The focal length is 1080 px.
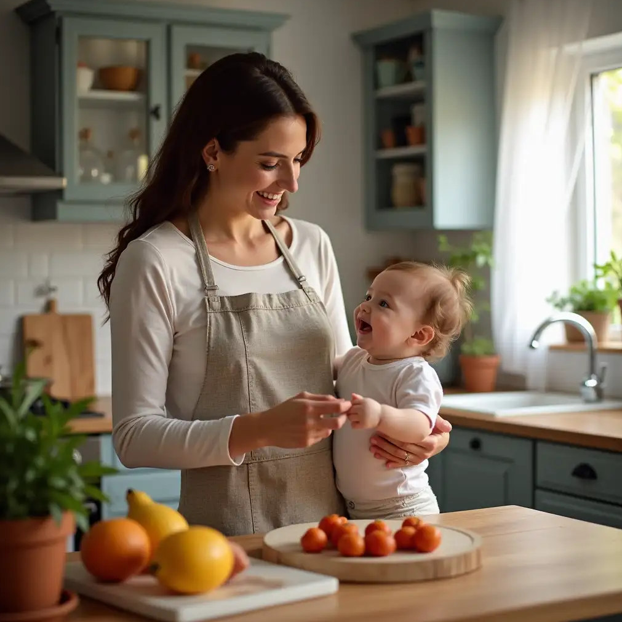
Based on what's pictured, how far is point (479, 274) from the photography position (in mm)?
4833

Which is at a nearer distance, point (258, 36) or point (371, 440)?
point (371, 440)

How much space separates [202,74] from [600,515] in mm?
1910

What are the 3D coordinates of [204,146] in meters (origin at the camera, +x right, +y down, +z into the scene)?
(-0.22, -0.34, 2.19)

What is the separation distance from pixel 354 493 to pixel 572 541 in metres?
0.49

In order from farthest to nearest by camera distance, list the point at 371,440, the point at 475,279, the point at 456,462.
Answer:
the point at 475,279, the point at 456,462, the point at 371,440

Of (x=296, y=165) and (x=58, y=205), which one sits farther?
(x=58, y=205)

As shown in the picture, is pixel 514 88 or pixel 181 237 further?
pixel 514 88

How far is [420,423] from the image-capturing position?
205cm

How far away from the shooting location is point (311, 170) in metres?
4.98

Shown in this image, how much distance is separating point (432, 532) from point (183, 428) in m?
0.53

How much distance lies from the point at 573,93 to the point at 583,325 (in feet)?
3.22

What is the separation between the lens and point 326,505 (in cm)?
219

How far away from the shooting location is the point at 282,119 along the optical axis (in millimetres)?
2151

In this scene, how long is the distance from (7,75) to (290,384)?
2.69 metres

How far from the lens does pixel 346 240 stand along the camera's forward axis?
5082 millimetres

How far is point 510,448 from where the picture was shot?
3.65m

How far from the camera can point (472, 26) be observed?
15.1 ft

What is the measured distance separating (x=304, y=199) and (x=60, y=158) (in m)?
1.26

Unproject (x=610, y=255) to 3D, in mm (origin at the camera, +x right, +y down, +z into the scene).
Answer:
(1223, -226, 4411)

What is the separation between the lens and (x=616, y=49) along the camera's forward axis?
427 centimetres

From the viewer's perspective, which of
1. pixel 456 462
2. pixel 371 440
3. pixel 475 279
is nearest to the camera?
pixel 371 440

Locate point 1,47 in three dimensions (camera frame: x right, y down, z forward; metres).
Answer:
(-1.24, -1.06, 4.33)
